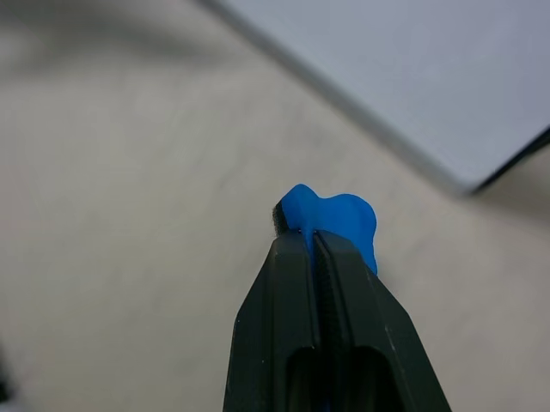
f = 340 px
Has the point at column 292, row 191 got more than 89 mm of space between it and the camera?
yep

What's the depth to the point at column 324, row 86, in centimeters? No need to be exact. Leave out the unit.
21

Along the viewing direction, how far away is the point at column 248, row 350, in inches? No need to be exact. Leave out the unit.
2

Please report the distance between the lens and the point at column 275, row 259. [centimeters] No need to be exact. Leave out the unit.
7

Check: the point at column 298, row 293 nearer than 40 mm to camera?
nope

